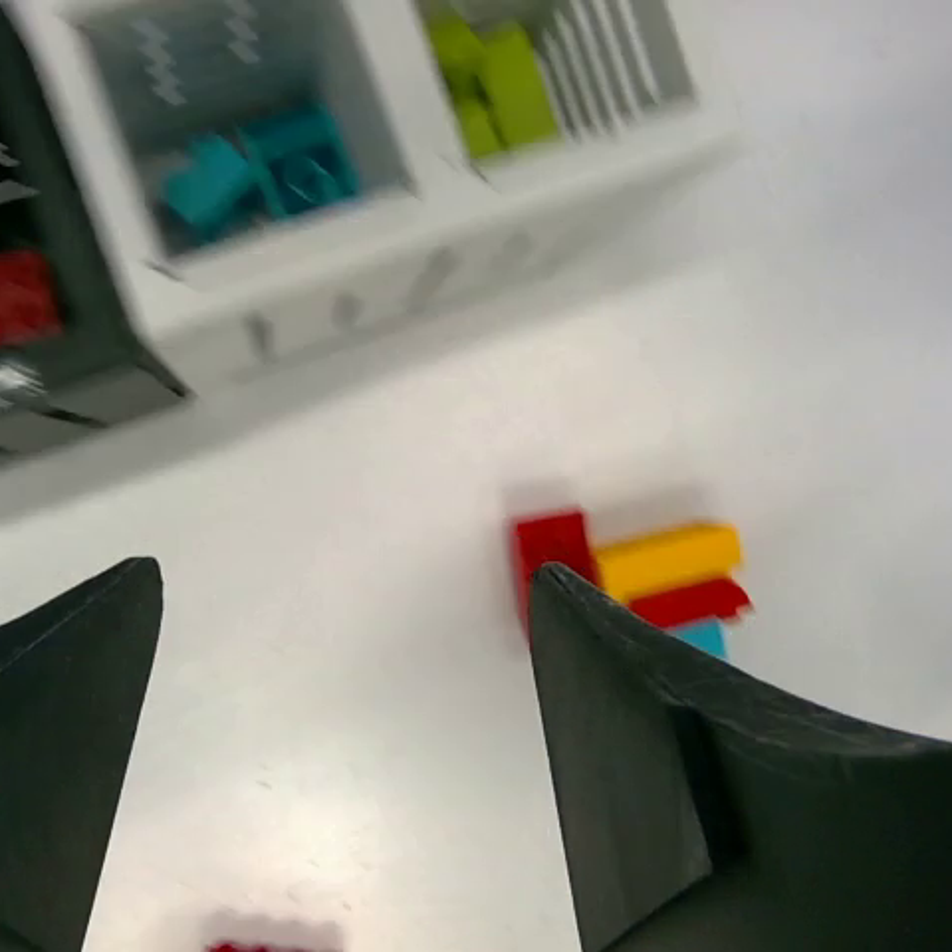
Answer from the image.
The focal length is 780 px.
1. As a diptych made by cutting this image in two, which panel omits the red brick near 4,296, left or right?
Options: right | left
right
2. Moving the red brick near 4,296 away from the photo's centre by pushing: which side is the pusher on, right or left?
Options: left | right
right
